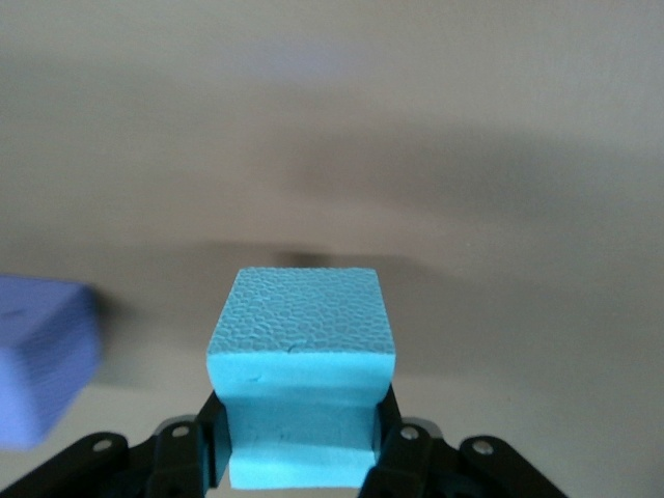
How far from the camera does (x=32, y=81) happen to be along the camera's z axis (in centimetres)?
17.7

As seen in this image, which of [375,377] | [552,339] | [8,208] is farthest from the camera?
[552,339]

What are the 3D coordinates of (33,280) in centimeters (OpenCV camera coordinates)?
(-16.3, 1.6, 21.6)

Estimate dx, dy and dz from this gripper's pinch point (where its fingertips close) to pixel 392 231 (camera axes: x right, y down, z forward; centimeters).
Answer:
(4.1, -6.9, 4.4)

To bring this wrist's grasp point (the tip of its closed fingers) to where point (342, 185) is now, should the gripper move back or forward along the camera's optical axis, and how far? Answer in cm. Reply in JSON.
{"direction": "forward", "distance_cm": 3.3}

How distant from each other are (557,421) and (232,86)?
28.2 centimetres

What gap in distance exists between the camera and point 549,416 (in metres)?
0.262

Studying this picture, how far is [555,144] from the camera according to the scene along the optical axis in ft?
0.621

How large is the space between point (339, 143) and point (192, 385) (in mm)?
174

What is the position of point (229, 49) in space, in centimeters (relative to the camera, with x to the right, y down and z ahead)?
(-4.5, -8.7, 17.2)

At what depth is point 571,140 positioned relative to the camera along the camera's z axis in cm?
18.8

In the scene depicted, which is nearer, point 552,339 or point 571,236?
point 571,236

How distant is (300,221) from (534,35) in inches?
5.25

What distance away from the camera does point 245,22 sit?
16.7 cm

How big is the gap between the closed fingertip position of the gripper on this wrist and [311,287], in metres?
0.045

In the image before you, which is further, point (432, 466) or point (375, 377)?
point (375, 377)

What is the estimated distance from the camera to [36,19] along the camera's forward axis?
0.167 m

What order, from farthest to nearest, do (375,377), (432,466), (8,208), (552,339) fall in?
(552,339) > (8,208) > (375,377) > (432,466)

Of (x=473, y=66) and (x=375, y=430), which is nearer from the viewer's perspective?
(x=375, y=430)

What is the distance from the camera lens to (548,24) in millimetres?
168

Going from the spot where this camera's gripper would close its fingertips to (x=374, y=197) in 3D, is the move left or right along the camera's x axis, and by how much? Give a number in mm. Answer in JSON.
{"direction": "right", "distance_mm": 30}

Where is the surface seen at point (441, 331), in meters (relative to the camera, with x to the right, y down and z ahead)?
(0.062, 0.047, 0.233)

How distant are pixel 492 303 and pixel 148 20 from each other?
217 mm

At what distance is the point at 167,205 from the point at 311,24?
0.358 ft

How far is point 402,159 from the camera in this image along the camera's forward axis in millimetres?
192

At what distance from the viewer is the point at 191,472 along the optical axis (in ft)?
0.298

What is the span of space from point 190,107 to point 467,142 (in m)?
0.129
